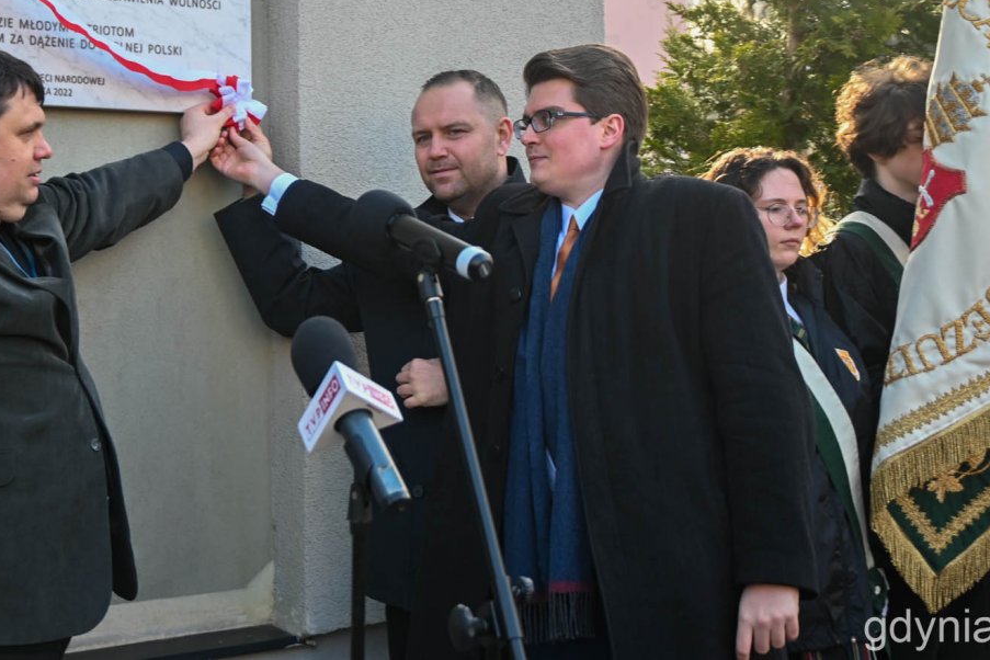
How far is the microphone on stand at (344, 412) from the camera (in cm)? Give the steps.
Endpoints: (303, 323), (405, 502)
Actual size ≈ 32.5 cm
Size in pixels = sqrt((405 - 303)^2 + (502 - 323)^2) = 206 px
Focal length ≈ 1620 px
Depth = focal length * actual size / size in pixels = 1620 * 32.5 / 206 = 255.6 cm
